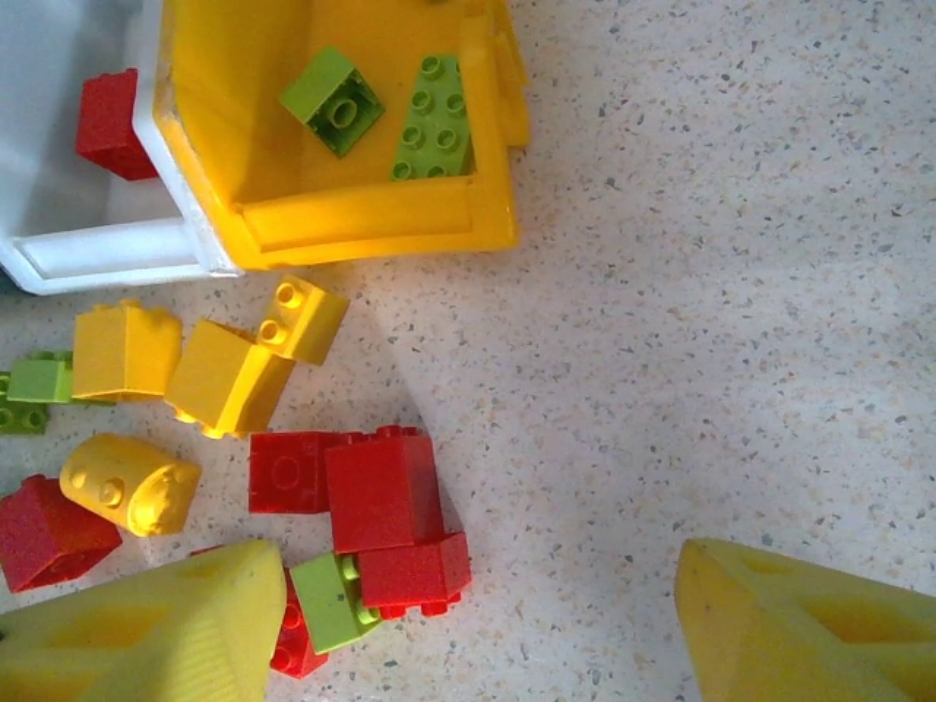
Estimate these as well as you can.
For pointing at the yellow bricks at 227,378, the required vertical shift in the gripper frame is down.
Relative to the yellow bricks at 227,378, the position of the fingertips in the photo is lower.
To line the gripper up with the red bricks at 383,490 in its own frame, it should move 0.033 m left and 0.061 m down.
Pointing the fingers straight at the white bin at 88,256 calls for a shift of 0.173 m left and 0.000 m up.
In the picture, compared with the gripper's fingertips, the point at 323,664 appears lower.
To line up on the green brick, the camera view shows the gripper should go down.
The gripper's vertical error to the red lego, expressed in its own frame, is 0.053 m up.
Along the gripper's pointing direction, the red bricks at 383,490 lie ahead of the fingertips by 0.093 m.
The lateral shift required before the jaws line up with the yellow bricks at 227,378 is 0.100 m left.
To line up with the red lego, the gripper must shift left.
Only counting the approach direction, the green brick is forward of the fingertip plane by 0.076 m.
